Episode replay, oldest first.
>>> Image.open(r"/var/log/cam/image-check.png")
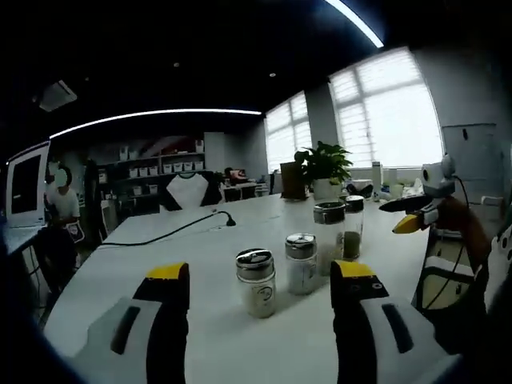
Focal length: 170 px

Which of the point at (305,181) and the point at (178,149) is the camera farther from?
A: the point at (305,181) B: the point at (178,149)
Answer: B: the point at (178,149)
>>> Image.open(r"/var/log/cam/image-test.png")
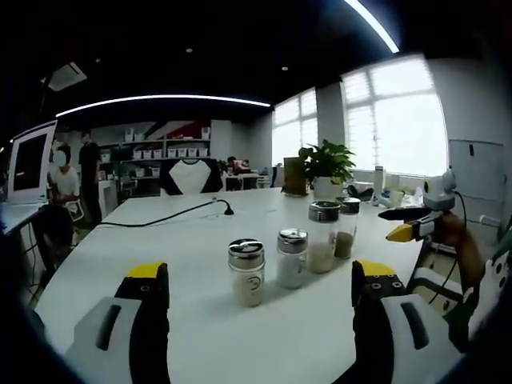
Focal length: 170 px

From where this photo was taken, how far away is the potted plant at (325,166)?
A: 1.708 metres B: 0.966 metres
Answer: B: 0.966 metres
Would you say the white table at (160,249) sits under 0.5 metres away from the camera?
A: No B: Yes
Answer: B: Yes
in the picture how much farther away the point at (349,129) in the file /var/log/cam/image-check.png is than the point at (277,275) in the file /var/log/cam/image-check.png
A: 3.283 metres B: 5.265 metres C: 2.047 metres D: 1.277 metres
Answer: C: 2.047 metres
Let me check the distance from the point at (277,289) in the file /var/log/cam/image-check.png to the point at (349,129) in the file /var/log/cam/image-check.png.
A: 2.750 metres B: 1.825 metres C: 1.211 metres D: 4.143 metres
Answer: A: 2.750 metres
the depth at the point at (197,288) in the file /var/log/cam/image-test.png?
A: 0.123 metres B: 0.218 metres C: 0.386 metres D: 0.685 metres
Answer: B: 0.218 metres
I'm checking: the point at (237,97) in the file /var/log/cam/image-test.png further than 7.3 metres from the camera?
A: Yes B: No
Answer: B: No
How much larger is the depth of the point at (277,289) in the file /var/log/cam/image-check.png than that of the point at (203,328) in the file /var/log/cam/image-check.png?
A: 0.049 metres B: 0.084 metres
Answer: B: 0.084 metres
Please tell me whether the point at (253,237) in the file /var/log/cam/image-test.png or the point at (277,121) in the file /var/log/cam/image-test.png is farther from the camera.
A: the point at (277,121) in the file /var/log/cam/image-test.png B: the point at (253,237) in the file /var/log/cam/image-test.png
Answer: A: the point at (277,121) in the file /var/log/cam/image-test.png
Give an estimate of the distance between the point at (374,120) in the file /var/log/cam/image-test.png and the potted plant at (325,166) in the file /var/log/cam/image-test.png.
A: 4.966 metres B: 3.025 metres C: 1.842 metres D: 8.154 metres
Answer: C: 1.842 metres
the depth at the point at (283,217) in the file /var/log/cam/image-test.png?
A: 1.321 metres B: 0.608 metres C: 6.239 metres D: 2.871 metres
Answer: B: 0.608 metres
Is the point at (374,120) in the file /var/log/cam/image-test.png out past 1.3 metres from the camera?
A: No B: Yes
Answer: B: Yes
